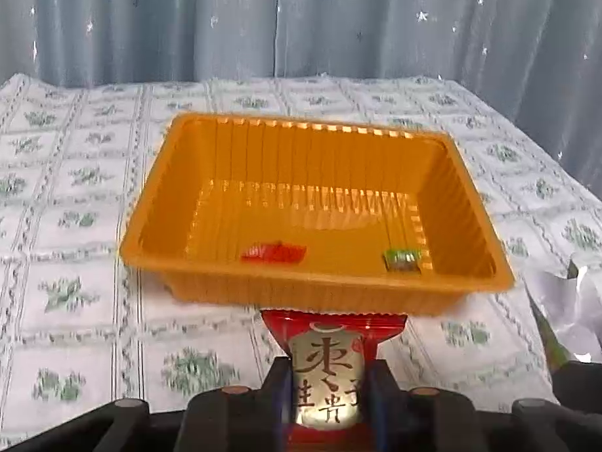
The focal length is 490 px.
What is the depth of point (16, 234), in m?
0.385
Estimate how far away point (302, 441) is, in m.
0.136
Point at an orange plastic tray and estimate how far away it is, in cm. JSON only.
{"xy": [350, 194], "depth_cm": 49.2}
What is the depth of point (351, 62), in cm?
83.2
